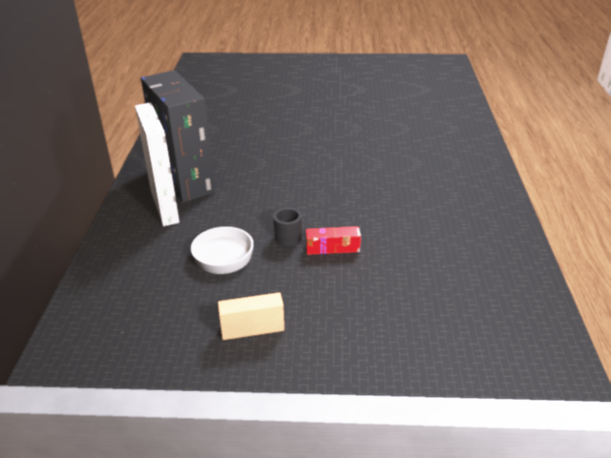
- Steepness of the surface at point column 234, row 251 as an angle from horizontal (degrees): 0°
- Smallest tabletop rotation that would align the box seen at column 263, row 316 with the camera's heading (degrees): 79°
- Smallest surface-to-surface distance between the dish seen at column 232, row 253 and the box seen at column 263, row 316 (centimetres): 10.8 cm
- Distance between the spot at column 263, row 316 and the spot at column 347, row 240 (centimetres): 21.3 cm
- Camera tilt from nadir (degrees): 53°
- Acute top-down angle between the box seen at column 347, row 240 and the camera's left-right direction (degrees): 4°
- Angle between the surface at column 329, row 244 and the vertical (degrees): 0°
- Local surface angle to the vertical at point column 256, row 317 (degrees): 0°
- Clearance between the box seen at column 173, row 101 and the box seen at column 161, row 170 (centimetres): 1.1 cm
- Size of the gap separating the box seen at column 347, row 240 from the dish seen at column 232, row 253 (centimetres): 8.5 cm
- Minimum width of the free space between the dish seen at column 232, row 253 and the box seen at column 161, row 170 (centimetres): 7.5 cm
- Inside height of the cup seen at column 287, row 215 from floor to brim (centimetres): 3.7 cm
